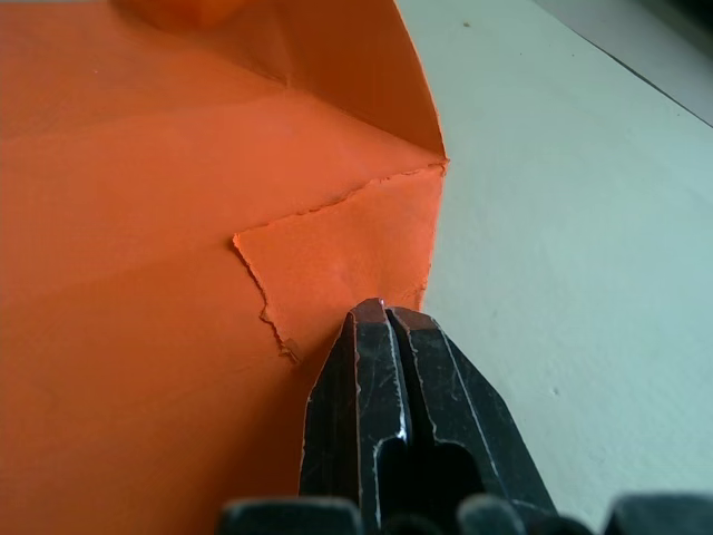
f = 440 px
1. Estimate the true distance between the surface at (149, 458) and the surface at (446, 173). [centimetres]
approximately 11.0 centimetres
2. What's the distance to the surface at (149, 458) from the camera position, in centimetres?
approximately 8.1 centimetres
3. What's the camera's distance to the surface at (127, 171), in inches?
approximately 4.4 inches
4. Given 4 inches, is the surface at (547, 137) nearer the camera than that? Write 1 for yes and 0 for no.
0
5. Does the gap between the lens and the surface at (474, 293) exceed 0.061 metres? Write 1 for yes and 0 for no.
1
